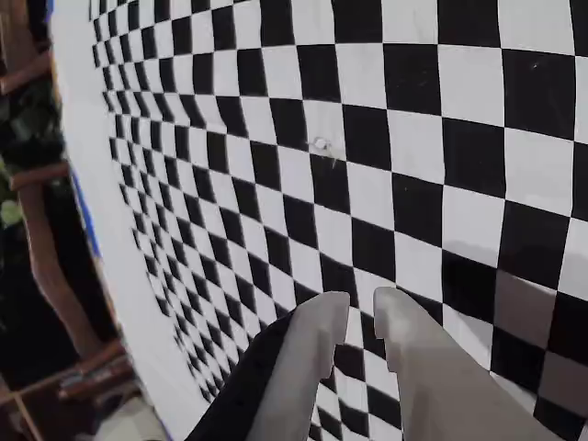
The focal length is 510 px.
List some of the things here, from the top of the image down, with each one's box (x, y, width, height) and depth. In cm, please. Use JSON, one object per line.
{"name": "green leafy plant", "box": [0, 76, 62, 198], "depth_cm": 85.0}
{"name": "wooden chair", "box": [10, 163, 92, 196], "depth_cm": 73.3}

